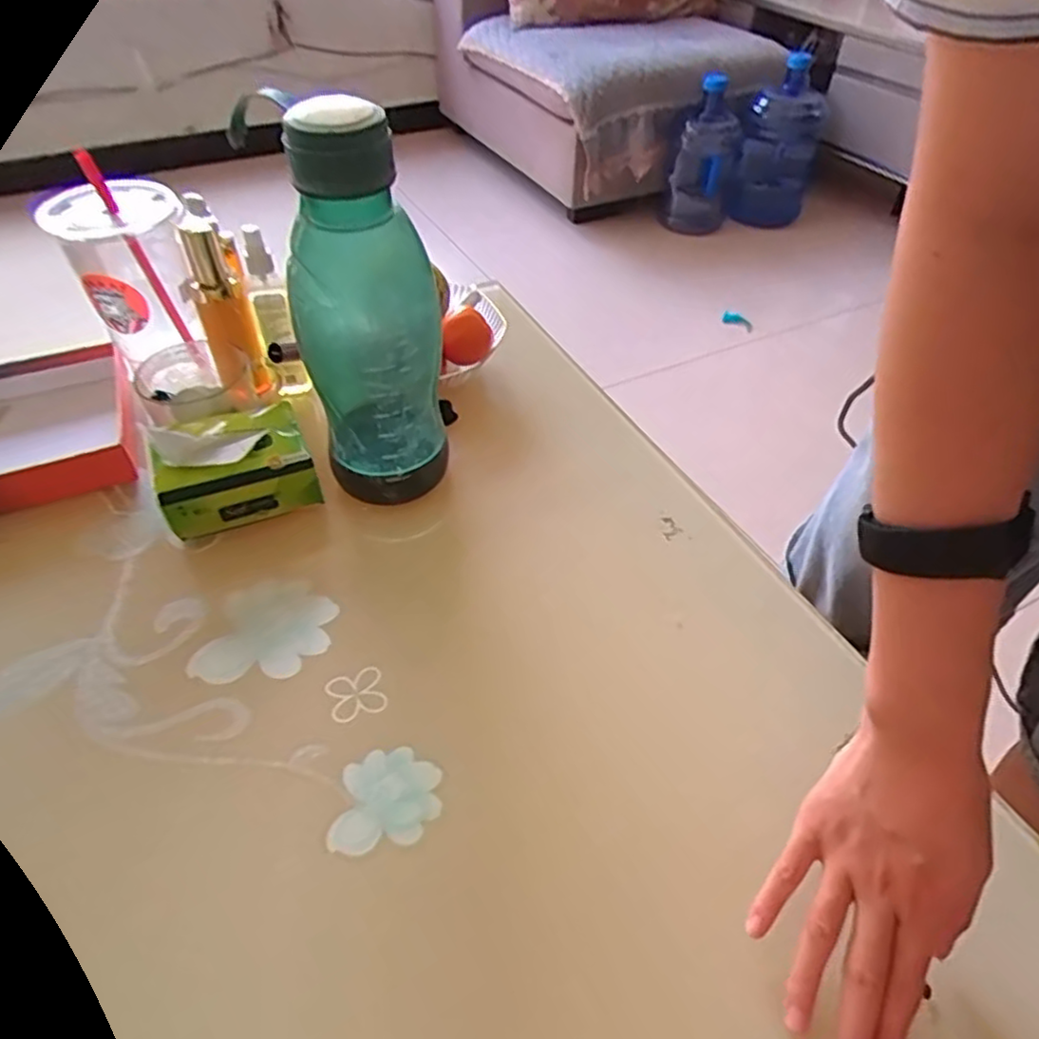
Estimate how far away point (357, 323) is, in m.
0.452
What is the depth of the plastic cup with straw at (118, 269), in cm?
61.4
